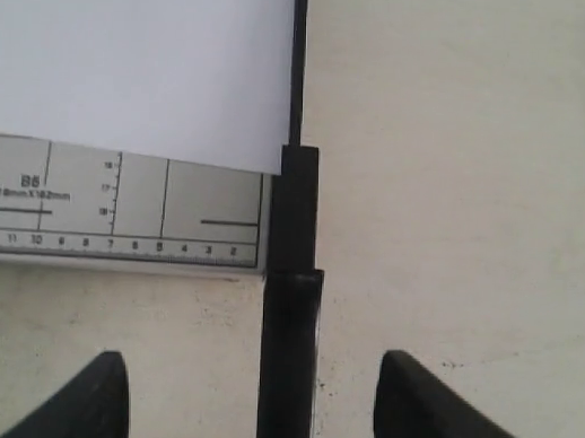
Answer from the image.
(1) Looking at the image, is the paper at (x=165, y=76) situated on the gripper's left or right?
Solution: left
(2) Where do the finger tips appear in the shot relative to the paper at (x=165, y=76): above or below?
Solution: below
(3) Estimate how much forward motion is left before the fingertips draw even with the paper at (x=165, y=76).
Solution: 149 millimeters
